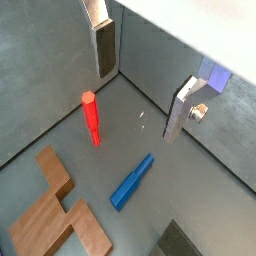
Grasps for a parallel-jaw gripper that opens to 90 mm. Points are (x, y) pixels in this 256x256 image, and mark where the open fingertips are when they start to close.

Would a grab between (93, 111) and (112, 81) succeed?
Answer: No

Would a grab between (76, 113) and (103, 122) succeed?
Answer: Yes

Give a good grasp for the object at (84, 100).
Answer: [[78, 117], [103, 110]]

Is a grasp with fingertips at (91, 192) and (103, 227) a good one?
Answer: No

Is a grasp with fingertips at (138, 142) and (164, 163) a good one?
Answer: No

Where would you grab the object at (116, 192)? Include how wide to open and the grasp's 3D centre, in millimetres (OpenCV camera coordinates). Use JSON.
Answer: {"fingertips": [[125, 171], [142, 192]], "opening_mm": 43, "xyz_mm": [16, 72, 290]}

